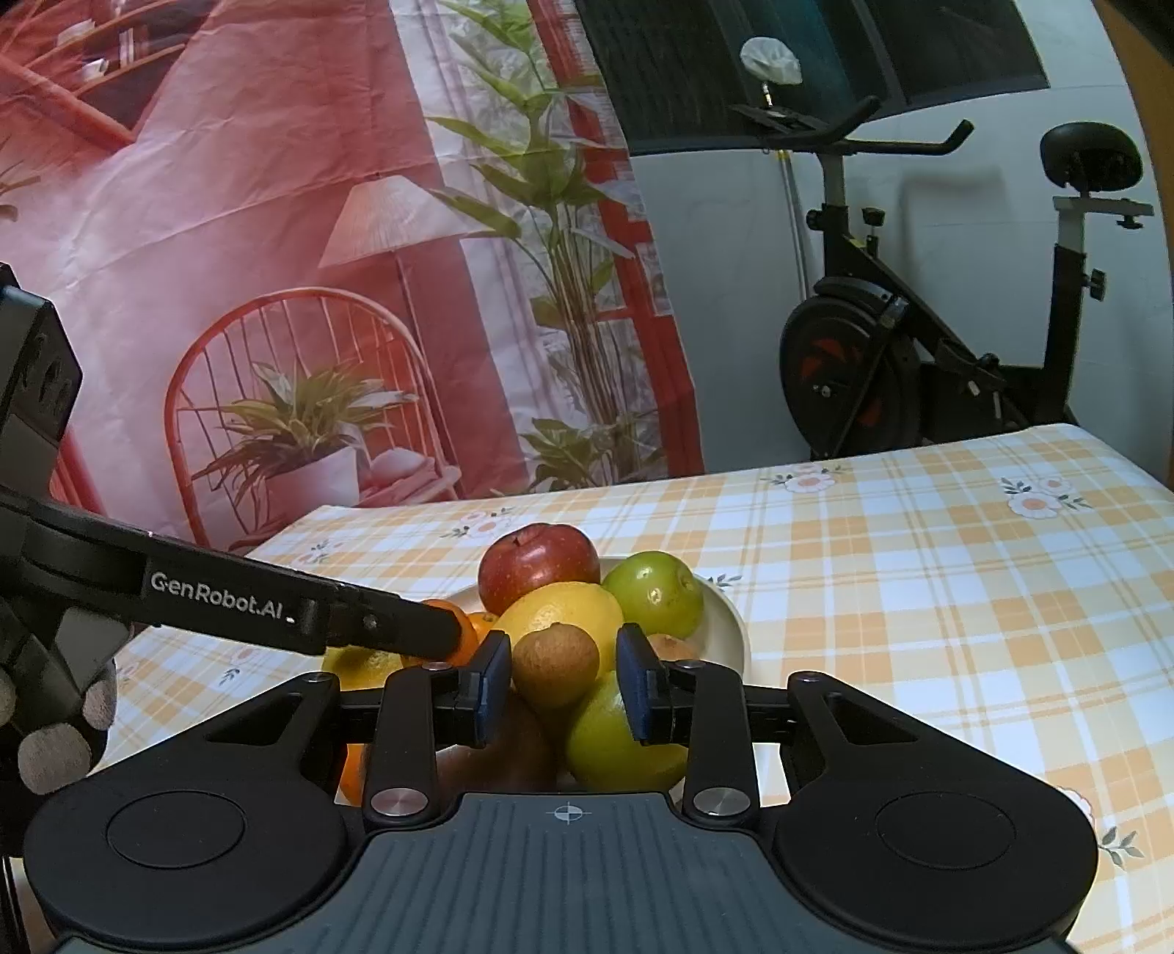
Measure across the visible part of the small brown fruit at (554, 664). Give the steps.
Physical span ≈ 2.7 cm
Edges: (541, 629), (572, 708)
Span in pixels = √((572 - 541)² + (708 - 629)²) = 85 px
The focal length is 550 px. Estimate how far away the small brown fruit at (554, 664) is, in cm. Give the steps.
Depth = focal length × physical span / span in pixels = 550 × 2.7 / 85 = 17.5 cm
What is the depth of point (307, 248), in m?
0.650
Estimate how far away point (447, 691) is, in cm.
9.8
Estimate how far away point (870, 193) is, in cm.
109.3
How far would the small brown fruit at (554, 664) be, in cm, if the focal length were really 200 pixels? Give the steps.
Depth = focal length × physical span / span in pixels = 200 × 2.7 / 85 = 6.4 cm
